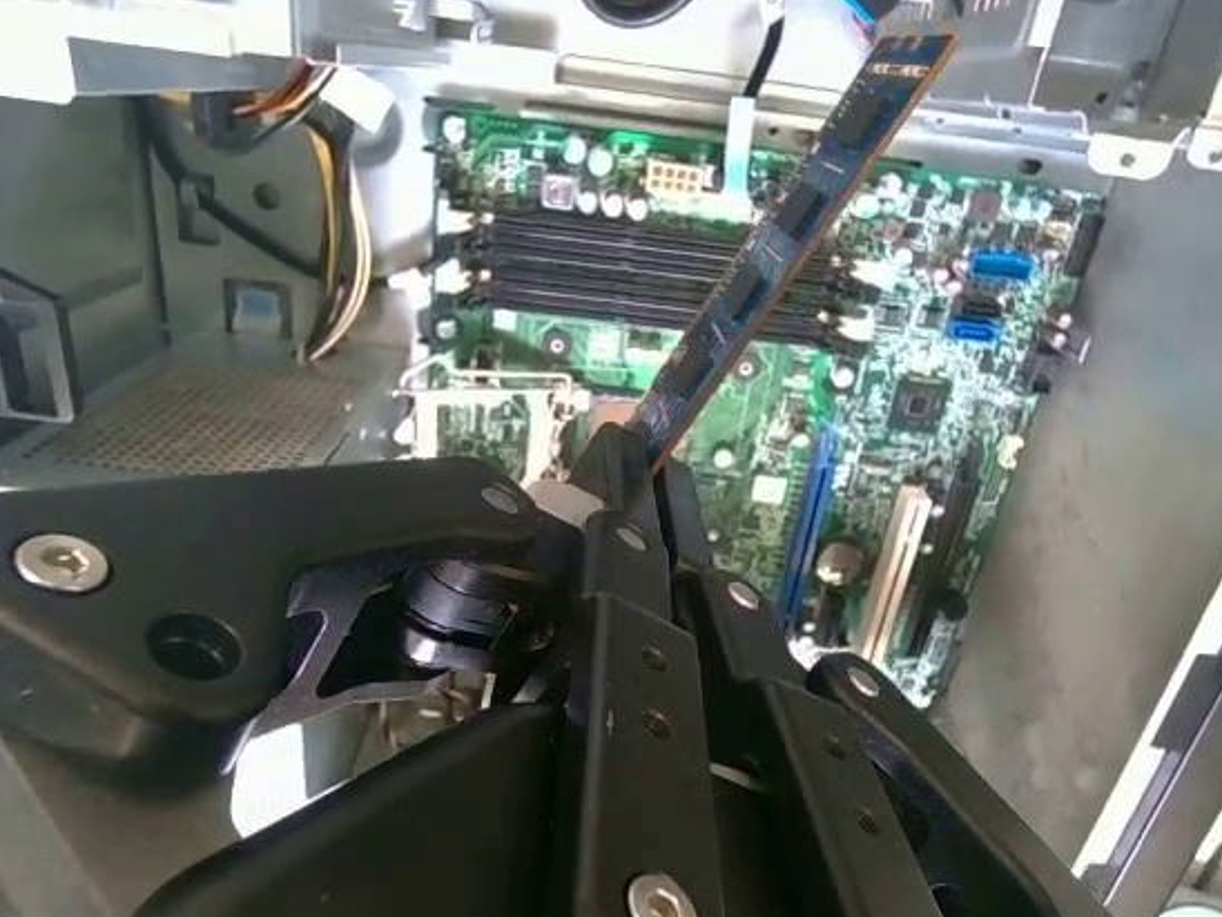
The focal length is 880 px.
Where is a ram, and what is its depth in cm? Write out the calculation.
Pixel: (788, 221)
Edge pixels: (644, 439), (925, 33)
Span in pixels = √((925 − 644)² + (439 − 33)²) = 494 px
True span ≈ 8.0 cm
Depth = focal length × true span / span in pixels = 880 × 8.0 / 494 = 14.3 cm
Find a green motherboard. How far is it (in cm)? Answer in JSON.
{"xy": [942, 422], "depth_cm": 35.9}
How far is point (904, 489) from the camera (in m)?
0.368
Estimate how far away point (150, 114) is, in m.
0.316
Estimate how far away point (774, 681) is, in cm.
9.9
